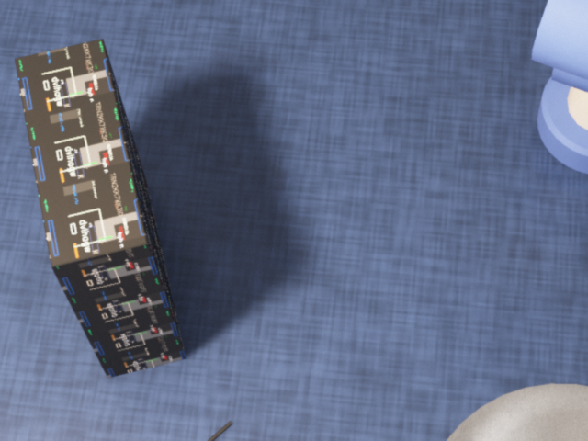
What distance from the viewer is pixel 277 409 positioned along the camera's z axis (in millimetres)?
981

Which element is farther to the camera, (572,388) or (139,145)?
(139,145)

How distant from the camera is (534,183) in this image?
106.1cm

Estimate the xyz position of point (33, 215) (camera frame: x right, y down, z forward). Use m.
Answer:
(-0.219, -0.004, 1.067)

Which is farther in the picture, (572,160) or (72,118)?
(572,160)

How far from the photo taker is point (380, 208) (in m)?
1.056

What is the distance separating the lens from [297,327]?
1011 mm

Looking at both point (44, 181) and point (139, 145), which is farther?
point (139, 145)

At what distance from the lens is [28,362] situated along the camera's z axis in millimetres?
1007

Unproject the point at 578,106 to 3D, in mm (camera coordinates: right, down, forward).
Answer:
(231, -93, 1028)

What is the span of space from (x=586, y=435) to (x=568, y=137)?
246 mm

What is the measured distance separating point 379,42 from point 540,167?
18.5 centimetres

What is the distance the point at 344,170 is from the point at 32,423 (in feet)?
1.081

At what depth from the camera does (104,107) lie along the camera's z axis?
33.98 inches

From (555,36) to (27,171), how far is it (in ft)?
1.645

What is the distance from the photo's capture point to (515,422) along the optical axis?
0.956m

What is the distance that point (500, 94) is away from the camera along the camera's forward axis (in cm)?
110.2

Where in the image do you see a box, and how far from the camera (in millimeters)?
[97,208], 828 millimeters
